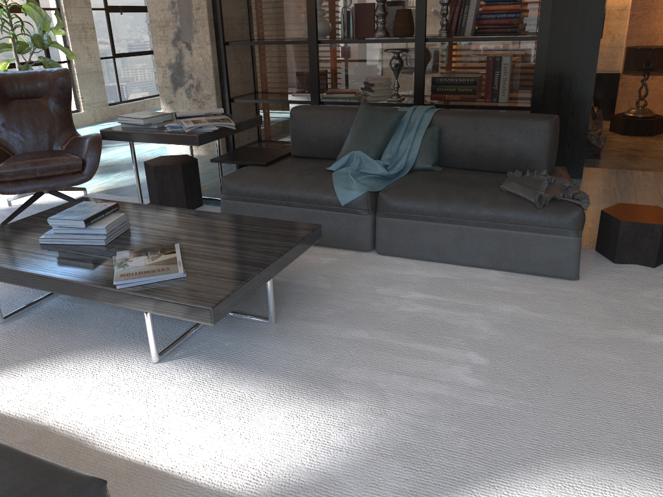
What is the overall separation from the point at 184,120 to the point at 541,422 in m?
2.81

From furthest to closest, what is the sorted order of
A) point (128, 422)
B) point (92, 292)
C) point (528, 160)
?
point (528, 160), point (92, 292), point (128, 422)

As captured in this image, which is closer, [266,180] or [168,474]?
[168,474]

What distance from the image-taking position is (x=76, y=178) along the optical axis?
374cm

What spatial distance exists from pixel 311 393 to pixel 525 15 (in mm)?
4037

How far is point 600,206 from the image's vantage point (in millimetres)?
3822

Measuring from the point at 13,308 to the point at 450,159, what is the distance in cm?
243

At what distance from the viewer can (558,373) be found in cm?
206

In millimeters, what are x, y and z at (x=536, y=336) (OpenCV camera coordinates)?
(821, 354, 2301)

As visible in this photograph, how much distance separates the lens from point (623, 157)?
693 centimetres

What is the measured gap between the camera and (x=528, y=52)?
4.84 m

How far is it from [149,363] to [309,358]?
24.2 inches

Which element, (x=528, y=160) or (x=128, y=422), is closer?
(x=128, y=422)

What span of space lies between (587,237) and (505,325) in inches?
49.2

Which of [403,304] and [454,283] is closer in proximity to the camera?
[403,304]

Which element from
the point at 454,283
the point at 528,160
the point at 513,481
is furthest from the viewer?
the point at 528,160

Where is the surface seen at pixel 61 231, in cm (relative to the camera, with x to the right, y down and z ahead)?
(-121, -7, 257)

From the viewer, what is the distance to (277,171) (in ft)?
11.2

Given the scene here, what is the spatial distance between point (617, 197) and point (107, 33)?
693 cm

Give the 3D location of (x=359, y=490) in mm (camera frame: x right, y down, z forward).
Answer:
(77, 665, 1578)

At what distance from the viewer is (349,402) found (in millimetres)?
1946

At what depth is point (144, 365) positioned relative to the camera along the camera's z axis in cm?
219

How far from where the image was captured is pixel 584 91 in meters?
4.22
